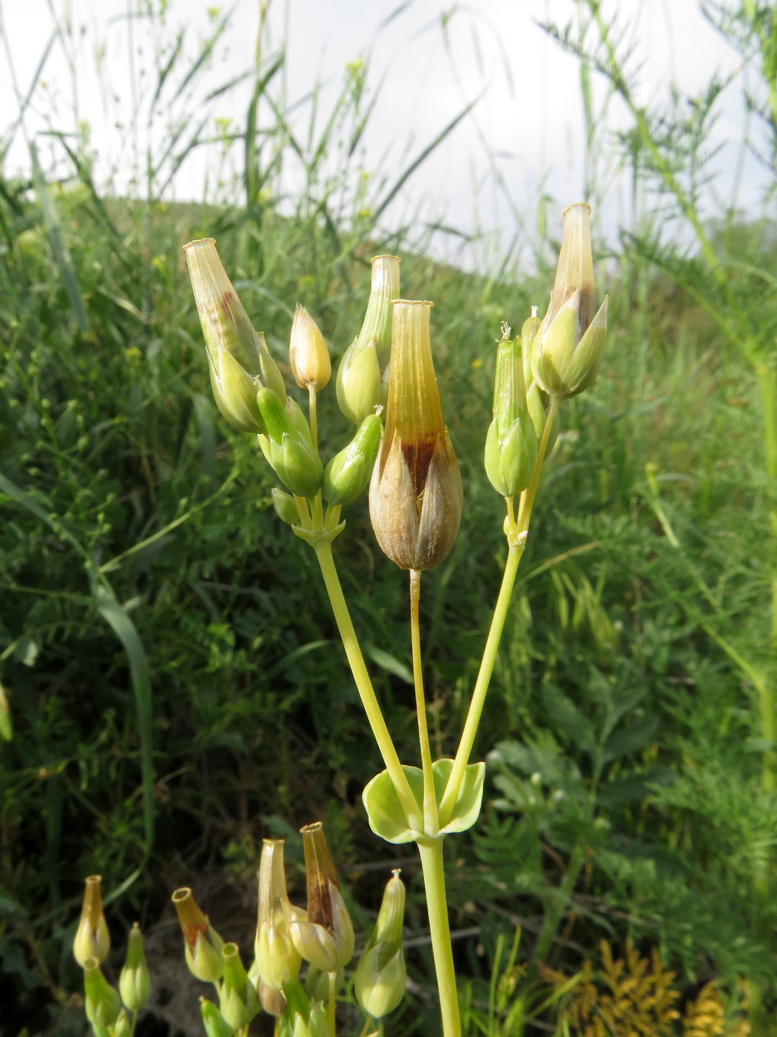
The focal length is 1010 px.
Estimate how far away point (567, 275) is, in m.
0.103
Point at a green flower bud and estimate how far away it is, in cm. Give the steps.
Location: (571, 315)
Edges: (562, 398), (582, 204)
Apparent size = √((582 - 562)² + (398 - 204)²) = 195 px
True size ≈ 2.0 cm
Depth = focal length × true size / apparent size = 1010 × 2.0 / 195 = 10.4 cm
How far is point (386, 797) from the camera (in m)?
0.104
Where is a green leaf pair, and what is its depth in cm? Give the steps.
Location: (395, 813)
Edges: (367, 813), (482, 789)
Apparent size = √((482 - 367)² + (813 - 789)²) = 117 px
True size ≈ 1.2 cm
Depth = focal length × true size / apparent size = 1010 × 1.2 / 117 = 10.4 cm
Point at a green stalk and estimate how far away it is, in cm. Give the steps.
Location: (495, 624)
Edges: (442, 827), (554, 401)
Apparent size = √((554 - 442)² + (827 - 401)²) = 440 px
True size ≈ 4.3 cm
Depth = focal length × true size / apparent size = 1010 × 4.3 / 440 = 9.9 cm
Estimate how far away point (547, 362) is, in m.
0.103
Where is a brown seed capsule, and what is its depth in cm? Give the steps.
Location: (414, 453)
Edges: (411, 302), (417, 569)
Apparent size = √((417 - 411)² + (569 - 302)²) = 267 px
True size ≈ 2.5 cm
Depth = focal length × true size / apparent size = 1010 × 2.5 / 267 = 9.5 cm
